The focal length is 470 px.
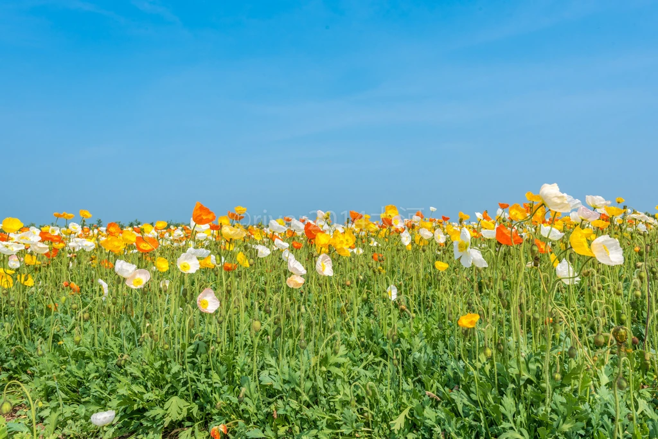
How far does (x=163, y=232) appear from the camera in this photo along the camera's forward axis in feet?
23.7

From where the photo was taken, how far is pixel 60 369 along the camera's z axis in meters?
3.52

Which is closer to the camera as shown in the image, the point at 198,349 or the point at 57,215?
the point at 198,349

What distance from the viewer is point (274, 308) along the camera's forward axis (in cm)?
334

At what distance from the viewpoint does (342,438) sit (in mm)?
2598

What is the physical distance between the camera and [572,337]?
9.05ft

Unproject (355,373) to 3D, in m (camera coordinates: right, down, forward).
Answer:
(0.17, 0.96, 2.95)

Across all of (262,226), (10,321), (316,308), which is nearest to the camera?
(316,308)

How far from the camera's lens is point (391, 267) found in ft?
18.5

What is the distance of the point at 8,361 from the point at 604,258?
171 inches

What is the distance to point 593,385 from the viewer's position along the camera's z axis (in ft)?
8.73

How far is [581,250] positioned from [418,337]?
1250 mm

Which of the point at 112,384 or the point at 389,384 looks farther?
the point at 112,384

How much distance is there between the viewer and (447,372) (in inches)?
111

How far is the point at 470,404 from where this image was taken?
8.17 feet

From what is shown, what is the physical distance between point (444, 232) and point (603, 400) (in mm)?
3282

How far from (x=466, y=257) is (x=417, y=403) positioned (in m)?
0.88

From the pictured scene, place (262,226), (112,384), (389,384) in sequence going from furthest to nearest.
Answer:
(262,226), (112,384), (389,384)

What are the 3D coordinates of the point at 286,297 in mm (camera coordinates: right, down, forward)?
(-343, 623, 3789)

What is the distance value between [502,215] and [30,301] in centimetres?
495

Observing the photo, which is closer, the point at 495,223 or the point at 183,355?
the point at 183,355

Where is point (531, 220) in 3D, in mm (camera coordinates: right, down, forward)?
(1491, 9, 3477)

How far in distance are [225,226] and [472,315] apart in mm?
1946
